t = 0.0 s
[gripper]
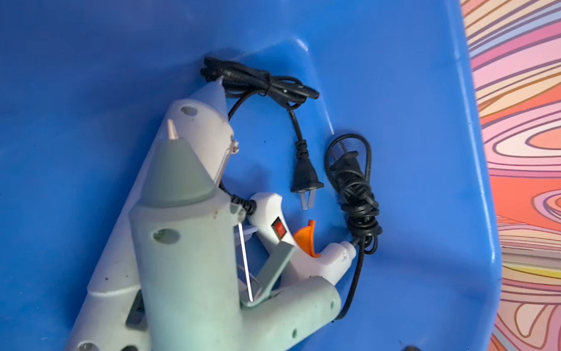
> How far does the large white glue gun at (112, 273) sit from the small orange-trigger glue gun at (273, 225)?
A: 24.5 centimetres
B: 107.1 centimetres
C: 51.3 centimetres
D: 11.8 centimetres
D
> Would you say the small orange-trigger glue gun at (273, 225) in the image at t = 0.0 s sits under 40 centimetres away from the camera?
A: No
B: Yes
B
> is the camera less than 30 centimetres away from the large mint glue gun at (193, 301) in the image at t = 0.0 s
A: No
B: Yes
B
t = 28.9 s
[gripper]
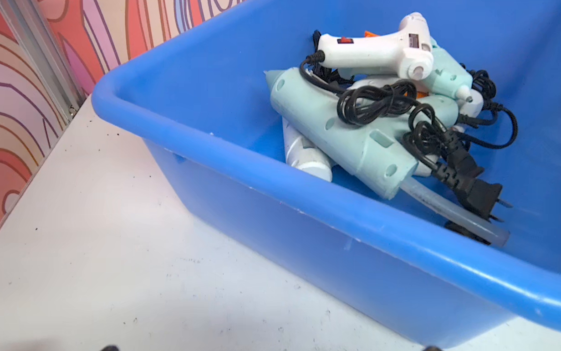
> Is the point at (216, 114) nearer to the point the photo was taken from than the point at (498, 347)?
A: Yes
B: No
B
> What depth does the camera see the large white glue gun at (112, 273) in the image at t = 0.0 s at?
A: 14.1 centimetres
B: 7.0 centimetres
A
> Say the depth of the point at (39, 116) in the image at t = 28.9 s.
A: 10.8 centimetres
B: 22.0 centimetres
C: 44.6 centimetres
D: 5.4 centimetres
C
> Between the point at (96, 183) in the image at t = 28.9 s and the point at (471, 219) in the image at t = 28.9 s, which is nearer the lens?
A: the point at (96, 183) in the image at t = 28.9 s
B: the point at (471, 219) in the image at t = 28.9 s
B
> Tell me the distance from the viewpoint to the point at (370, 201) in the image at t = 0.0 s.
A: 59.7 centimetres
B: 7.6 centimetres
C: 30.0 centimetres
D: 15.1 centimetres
C
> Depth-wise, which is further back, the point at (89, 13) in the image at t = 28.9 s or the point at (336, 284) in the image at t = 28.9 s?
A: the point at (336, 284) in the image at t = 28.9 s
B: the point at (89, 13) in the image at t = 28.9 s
B
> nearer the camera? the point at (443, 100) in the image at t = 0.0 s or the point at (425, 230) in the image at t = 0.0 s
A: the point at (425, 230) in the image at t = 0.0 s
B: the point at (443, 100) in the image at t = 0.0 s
B
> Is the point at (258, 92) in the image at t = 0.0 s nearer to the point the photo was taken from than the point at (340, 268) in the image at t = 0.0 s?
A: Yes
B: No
A
